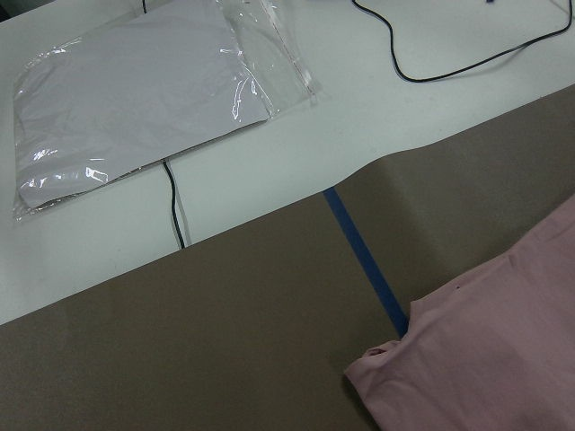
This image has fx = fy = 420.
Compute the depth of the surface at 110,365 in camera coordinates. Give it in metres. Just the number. 0.303
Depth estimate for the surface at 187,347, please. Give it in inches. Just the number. 11.8
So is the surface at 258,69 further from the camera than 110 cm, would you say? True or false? false
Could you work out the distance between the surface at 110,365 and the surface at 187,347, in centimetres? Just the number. 5.8
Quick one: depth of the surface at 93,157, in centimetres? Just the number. 55.1
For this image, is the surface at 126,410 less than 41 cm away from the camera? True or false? true
